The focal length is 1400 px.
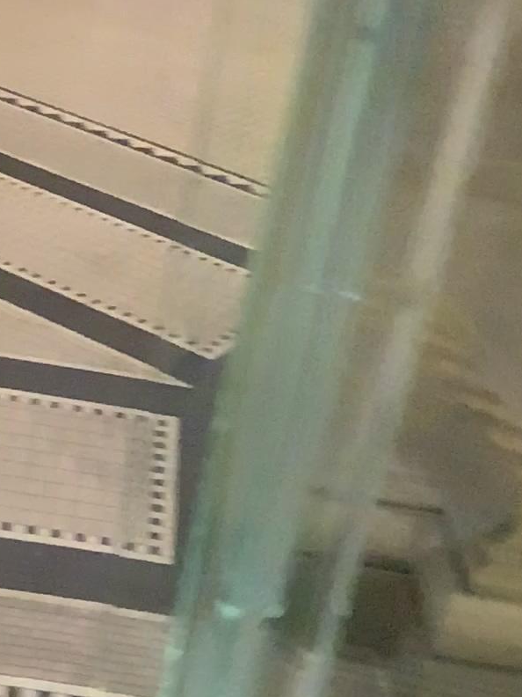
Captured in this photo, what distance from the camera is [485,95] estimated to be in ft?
6.09

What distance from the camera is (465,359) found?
2.05 meters

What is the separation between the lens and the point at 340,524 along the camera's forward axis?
107 centimetres

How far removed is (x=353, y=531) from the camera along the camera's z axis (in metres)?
1.08

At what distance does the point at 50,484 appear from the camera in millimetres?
1416

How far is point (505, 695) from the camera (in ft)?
6.50
